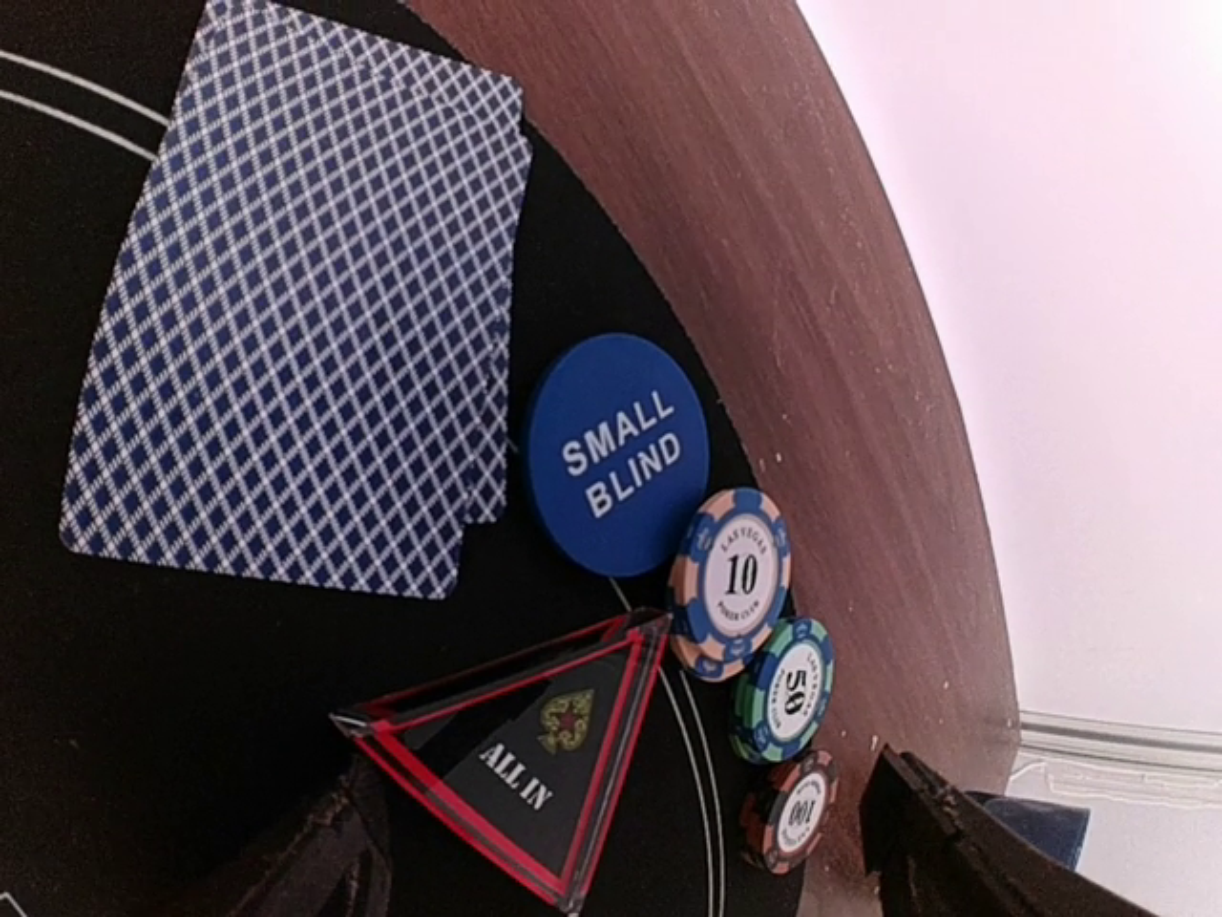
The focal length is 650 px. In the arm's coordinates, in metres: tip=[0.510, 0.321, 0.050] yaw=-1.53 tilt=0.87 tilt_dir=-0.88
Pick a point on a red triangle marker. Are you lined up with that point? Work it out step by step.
Red triangle marker: at (516, 746)
Where the gripper would land if lowered straight down: (543, 759)
Error right in the image ≈ -0.005 m
Error up in the image ≈ 0.004 m
Image right, in the arm's axes = (cos(yaw), sin(yaw)) = (cos(-1.53), sin(-1.53)) = (0.041, -0.999)
Image up, in the arm's axes = (-sin(yaw), cos(yaw)) = (0.999, 0.041)
Move = error right × image right + error up × image up = -0.005 × (0.041, -0.999) + 0.004 × (0.999, 0.041) = (0.004, 0.005) m
New position = tip + move = (0.510, 0.321) + (0.004, 0.005) = (0.514, 0.326) m
Distance to move = √(0.004² + 0.005²) = 0.006 m
Lined up (within 0.02 m)? 0.006 < 0.02, so yes
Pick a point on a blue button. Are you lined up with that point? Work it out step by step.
Blue button: at (617, 434)
Where the gripper would land if lowered straight down: (543, 759)
Error right in the image ≈ 0.020 m
Error up in the image ≈ 0.060 m
Image right, in the arm's axes = (cos(yaw), sin(yaw)) = (cos(-1.53), sin(-1.53)) = (0.041, -0.999)
Image up, in the arm's axes = (-sin(yaw), cos(yaw)) = (0.999, 0.041)
Move = error right × image right + error up × image up = 0.020 × (0.041, -0.999) + 0.060 × (0.999, 0.041) = (0.061, -0.018) m
New position = tip + move = (0.510, 0.321) + (0.061, -0.018) = (0.571, 0.303) m
Distance to move = √(0.061² + (-0.018)²) = 0.064 m
Lined up (within 0.02 m)? 0.064 ≥ 0.02, so no
